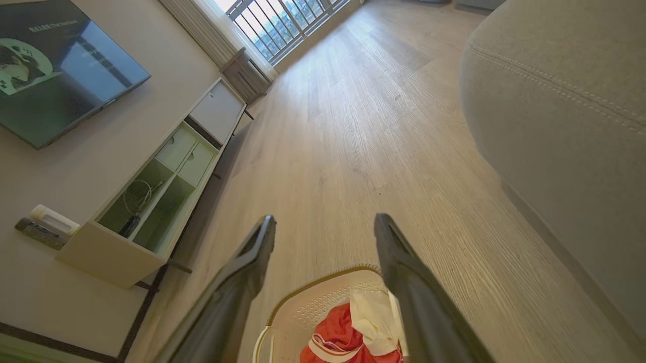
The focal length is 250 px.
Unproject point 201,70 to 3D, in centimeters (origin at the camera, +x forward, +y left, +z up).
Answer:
(305.9, 149.3, 138.1)

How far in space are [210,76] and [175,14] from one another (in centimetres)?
90.7

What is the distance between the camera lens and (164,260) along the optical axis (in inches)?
46.83

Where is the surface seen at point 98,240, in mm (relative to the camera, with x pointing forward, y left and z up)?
(1065, 975, -252)

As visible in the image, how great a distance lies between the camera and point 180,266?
1280 mm

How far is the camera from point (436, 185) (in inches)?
27.19

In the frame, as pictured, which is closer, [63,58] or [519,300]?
[519,300]

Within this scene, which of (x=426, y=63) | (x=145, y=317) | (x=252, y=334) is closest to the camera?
(x=252, y=334)

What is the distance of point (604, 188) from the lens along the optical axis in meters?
0.20

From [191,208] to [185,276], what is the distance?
37.0 centimetres

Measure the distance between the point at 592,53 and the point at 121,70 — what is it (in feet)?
8.49

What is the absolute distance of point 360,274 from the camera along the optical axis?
493 mm

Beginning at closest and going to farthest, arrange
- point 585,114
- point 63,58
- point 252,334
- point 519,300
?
1. point 585,114
2. point 519,300
3. point 252,334
4. point 63,58

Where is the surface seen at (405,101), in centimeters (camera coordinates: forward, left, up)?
(108.1, -36.0, 35.1)

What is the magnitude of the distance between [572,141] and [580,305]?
0.32 metres

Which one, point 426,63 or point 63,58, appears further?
point 63,58

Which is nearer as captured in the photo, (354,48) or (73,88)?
(73,88)

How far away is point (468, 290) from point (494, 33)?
1.456ft

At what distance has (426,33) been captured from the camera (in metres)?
1.40

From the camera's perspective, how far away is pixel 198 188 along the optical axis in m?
1.59

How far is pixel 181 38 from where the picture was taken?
306.7cm

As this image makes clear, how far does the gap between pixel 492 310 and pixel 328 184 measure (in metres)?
0.69

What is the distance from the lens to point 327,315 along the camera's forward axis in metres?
0.55
